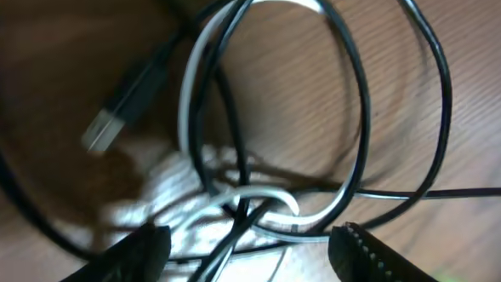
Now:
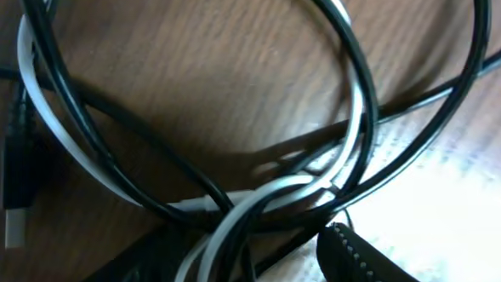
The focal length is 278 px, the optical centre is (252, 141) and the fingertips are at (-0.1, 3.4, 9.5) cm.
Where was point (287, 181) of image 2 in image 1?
[285, 198]
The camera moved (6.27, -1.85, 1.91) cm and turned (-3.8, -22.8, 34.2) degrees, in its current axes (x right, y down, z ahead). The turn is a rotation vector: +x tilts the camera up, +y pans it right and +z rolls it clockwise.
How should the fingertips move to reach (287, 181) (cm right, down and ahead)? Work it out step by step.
Match in image 1: (285, 198)
Lens distortion: small
Without the rotation = (285, 198) rotated by (3.8, 22.8, -34.2) degrees = (428, 119)
Parallax in x = 428 - 287 = 141 px
Pixels from centre = 428 - 252 = 176 px
Depth = (focal length * move right - pixels from centre * move ahead) / parallax = (278 * 6.27 - 176 * 1.91) / 141 = (1743.06 - 336.16) / 141 = 1406.9 / 141 = 10.0 cm
Right of the camera = (x - centre x) * depth / focal length = (287 - 252) * 10.0 / 278 = 1.3 cm
Down from the camera = (y - centre y) * depth / focal length = (181 - 141) * 10.0 / 278 = 1.4 cm
Offset = (right, down, depth) - fingertips = (1.3, 1.4, 10.0) - (-0.1, 3.4, 9.5) = (1.4, -2.0, 0.5) cm
Would the fingertips close on that exact spot? maybe
